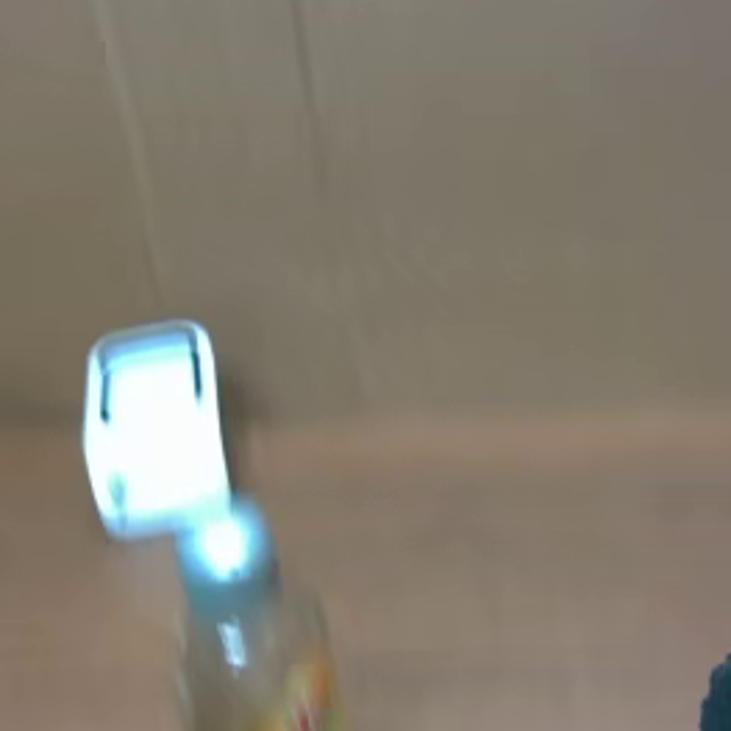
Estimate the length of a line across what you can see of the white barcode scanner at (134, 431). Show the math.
True span ≈ 8.9 cm
Opposite edges: (85, 438), (218, 421)
Apparent span = √((218 − 85)² + (438 − 421)²) = 134 px
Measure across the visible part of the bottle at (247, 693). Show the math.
True span ≈ 5.0 cm
Opposite edges: (184, 708), (330, 676)
Apparent span = √((330 − 184)² + (708 − 676)²) = 149 px
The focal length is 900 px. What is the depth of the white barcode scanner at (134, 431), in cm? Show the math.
Depth = focal length × true span / apparent span = 900 × 8.9 / 134 = 59.8 cm
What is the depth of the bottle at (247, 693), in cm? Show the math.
Depth = focal length × true span / apparent span = 900 × 5.0 / 149 = 30.2 cm
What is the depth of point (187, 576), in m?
0.275
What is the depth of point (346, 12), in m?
0.579
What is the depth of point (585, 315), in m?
0.615
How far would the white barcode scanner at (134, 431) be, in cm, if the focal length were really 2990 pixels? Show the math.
Depth = focal length × true span / apparent span = 2990 × 8.9 / 134 = 198.6 cm
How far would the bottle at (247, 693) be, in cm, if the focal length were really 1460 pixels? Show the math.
Depth = focal length × true span / apparent span = 1460 × 5.0 / 149 = 49.0 cm
